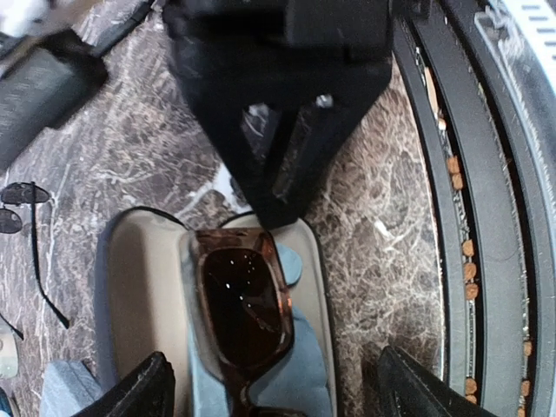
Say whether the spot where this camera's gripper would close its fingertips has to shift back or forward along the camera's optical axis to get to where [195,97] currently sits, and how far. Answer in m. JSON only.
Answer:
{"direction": "back", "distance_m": 0.024}

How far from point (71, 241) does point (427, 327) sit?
28.2cm

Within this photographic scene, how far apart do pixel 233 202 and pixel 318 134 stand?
80mm

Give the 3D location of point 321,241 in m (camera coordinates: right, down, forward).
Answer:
(0.025, 0.016, 0.144)

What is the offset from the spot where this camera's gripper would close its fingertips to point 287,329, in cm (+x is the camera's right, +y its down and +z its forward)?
(0.5, -0.3, 2.8)

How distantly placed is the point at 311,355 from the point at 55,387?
207 millimetres

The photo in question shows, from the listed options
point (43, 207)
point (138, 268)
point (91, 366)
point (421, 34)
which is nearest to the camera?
point (138, 268)

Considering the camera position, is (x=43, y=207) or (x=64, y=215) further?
(x=43, y=207)

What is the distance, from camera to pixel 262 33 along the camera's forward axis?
0.063 meters

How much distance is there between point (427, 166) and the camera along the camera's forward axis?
13.0 cm

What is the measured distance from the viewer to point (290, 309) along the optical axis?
0.126 m

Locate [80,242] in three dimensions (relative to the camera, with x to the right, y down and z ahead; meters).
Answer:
(-0.168, 0.029, 0.226)

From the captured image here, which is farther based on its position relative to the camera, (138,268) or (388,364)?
(138,268)

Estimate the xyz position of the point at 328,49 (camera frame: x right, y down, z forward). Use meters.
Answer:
(0.016, -0.043, 0.072)

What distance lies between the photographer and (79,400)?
0.508 feet

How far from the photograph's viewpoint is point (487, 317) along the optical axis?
0.104 metres

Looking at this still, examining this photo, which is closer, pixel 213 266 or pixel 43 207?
pixel 213 266

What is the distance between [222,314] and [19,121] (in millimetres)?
99

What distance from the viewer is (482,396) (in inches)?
3.76

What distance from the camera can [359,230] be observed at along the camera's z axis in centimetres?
13.8

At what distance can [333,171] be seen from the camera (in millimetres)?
149

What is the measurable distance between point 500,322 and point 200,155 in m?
0.193

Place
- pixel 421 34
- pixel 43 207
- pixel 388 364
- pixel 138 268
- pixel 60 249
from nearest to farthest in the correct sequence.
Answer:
pixel 388 364
pixel 138 268
pixel 421 34
pixel 60 249
pixel 43 207

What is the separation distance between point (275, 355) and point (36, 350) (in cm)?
31.2

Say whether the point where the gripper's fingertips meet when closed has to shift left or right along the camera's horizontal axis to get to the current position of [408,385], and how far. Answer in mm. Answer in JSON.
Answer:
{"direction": "right", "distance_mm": 37}

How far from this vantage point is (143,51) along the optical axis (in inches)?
9.86

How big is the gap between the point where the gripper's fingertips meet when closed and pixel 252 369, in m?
0.019
